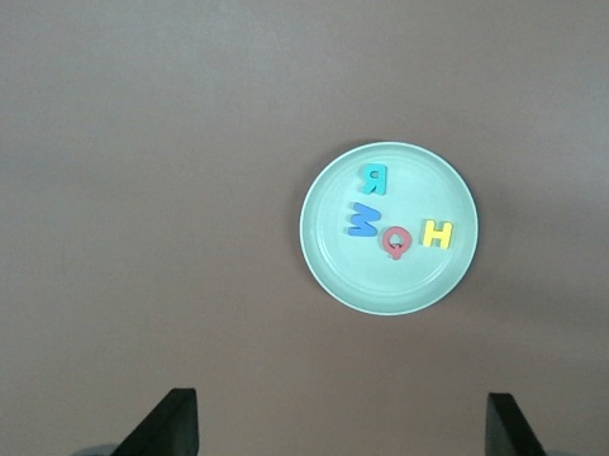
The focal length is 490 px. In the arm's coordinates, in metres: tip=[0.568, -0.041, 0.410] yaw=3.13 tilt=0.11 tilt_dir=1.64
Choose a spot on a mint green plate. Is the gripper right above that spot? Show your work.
Mint green plate: at (353, 265)
Where the gripper would land: (361, 216)
Error right in the picture ≈ -0.010 m
Error up in the picture ≈ -0.060 m
Picture right, in the arm's axes = (cos(yaw), sin(yaw)) = (cos(3.13), sin(3.13)) = (-1.000, 0.012)
Picture up, in the arm's axes = (-sin(yaw), cos(yaw)) = (-0.012, -1.000)
Move = error right × picture right + error up × picture up = -0.010 × (-1.000, 0.012) + (-0.060) × (-0.012, -1.000) = (0.011, 0.060) m
Target = tip + move = (0.568, -0.041) + (0.011, 0.060) = (0.579, 0.019) m
Length of the move = √(0.011² + 0.060²) = 0.061 m
Lined up (within 0.02 m)? 0.061 ≥ 0.02, so no
